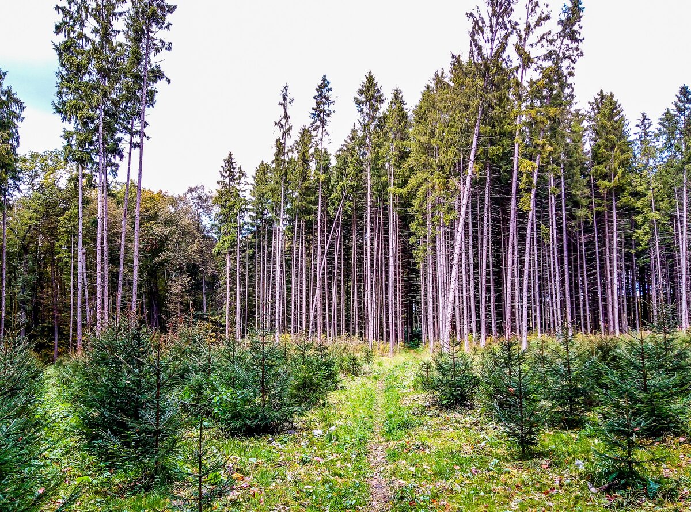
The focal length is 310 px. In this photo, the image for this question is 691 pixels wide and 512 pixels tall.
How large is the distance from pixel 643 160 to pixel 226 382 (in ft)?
142

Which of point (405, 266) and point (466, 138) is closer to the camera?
point (466, 138)

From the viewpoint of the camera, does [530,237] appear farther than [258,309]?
No

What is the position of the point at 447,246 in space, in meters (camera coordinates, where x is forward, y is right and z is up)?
(25.98, 8.55, 0.80)

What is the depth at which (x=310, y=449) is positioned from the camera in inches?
272

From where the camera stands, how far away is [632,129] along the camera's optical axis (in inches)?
1320

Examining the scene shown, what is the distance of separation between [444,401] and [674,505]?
5.94 metres

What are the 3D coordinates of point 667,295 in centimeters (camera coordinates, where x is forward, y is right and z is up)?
(3647, 3806, -473)

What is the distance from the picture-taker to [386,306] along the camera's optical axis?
38719mm

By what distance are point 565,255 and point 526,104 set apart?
17680mm

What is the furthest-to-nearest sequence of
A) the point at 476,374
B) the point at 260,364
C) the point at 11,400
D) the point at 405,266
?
1. the point at 405,266
2. the point at 476,374
3. the point at 260,364
4. the point at 11,400

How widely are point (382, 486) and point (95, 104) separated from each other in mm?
23821

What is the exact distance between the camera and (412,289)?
40.8m

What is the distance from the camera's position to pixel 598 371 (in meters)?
7.44

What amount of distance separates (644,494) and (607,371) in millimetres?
2877

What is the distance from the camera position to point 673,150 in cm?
2962

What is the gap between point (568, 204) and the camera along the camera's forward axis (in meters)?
30.7

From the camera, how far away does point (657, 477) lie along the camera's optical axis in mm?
4230

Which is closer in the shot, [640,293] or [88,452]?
[88,452]

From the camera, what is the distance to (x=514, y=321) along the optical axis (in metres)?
32.1

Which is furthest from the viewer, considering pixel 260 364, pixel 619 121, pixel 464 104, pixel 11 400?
pixel 619 121

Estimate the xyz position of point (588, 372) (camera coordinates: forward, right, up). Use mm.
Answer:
(6965, 5476, -2631)

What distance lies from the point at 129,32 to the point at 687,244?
172ft
